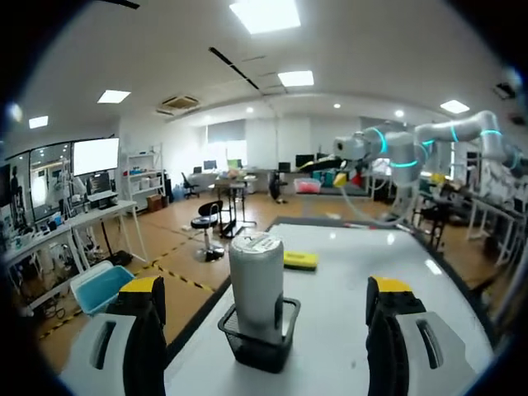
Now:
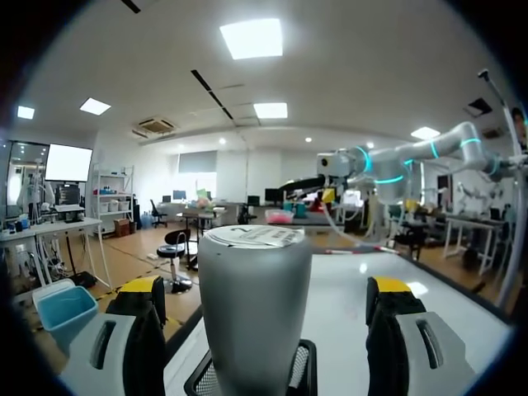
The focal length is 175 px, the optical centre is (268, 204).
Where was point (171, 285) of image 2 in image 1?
[204, 254]
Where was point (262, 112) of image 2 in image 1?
[288, 81]
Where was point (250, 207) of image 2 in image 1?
[281, 174]
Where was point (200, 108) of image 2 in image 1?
[224, 81]
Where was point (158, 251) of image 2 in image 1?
[192, 222]
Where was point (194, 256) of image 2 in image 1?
[226, 224]
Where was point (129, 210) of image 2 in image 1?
[161, 185]
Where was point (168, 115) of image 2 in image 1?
[191, 91]
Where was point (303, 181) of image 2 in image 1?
[321, 162]
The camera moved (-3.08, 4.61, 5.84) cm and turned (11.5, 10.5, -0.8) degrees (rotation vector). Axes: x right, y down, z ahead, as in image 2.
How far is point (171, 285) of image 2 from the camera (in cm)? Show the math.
In image 1: (204, 254)
Lens distortion: too large to triangulate
Estimated depth ~ 151.7 cm
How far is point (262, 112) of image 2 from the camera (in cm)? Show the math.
In image 1: (288, 81)
Lens distortion: too large to triangulate
Estimated depth ~ 304.2 cm
